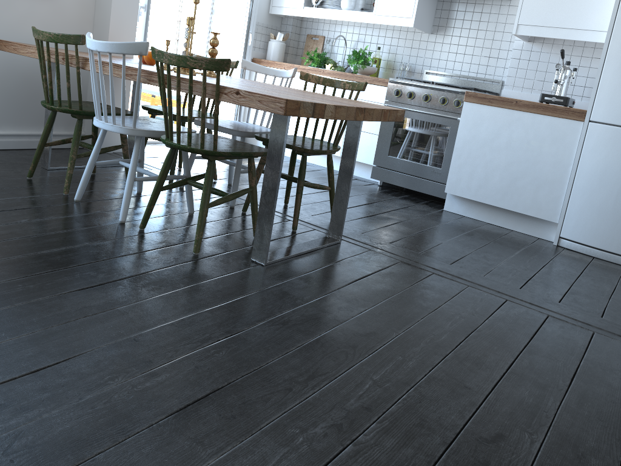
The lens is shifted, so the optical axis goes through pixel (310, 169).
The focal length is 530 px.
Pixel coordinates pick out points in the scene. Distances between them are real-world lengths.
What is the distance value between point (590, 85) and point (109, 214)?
3406 millimetres

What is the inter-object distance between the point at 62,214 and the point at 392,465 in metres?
1.90

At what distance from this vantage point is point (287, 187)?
3.28 m

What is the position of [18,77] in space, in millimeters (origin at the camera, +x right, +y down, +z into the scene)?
(-1927, -602, 3525)

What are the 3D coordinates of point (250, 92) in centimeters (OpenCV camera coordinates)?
(-23, -30, 206)

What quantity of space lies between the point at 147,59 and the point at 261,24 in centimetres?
221

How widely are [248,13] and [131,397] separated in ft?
13.7

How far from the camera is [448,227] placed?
3453 mm

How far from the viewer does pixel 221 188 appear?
346 centimetres

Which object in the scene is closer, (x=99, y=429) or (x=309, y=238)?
(x=99, y=429)

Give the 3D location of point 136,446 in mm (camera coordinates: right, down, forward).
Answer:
(-367, 583, 1124)

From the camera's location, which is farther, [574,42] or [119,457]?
[574,42]

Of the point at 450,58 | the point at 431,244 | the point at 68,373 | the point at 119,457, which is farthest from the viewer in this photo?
the point at 450,58

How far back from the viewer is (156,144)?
15.2ft

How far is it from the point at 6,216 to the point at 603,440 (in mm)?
2350

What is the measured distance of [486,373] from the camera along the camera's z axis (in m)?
1.67

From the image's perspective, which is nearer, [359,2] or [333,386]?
[333,386]

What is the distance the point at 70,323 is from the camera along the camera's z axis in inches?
61.4

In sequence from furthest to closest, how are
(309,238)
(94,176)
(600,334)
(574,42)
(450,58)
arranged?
(450,58)
(574,42)
(94,176)
(309,238)
(600,334)

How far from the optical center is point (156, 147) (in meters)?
4.50

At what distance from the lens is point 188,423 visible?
4.00ft

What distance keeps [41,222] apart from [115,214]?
360 mm

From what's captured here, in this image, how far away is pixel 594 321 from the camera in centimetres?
224
